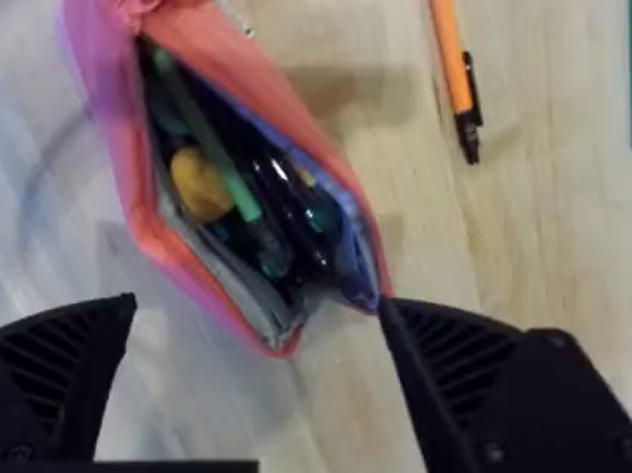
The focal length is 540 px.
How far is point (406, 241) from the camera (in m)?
0.347
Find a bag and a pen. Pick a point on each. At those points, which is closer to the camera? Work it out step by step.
Bag: pixel (183, 27), depth ≈ 20.9 cm
Pen: pixel (455, 58), depth ≈ 30.4 cm
Comparison: 20.9 < 30.4
Closer to the camera: bag
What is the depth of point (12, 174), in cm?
31.2
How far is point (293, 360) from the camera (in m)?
0.370
